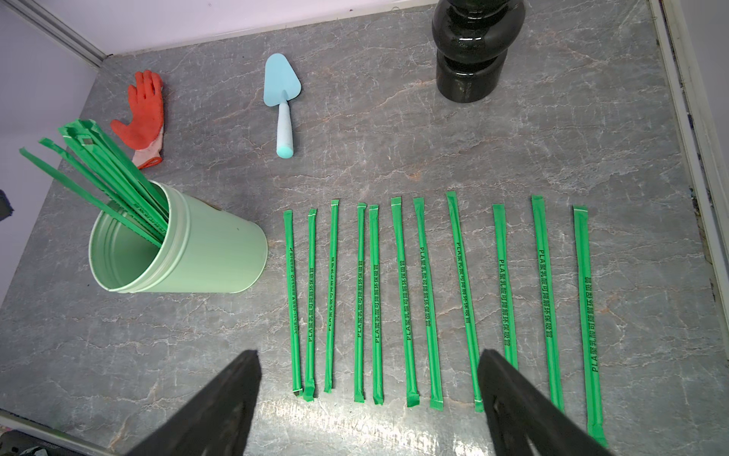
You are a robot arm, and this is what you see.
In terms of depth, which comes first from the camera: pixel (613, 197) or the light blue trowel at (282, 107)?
The nearer one is pixel (613, 197).
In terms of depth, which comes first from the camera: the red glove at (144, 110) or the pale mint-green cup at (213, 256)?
The nearer one is the pale mint-green cup.
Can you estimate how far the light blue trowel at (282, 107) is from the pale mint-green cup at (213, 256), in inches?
Somewhere around 10 in.
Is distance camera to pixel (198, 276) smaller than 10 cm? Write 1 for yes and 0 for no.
0
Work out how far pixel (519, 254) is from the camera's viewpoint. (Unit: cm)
Roughly 31 cm.
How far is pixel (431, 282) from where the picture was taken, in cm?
It's 32 cm away.
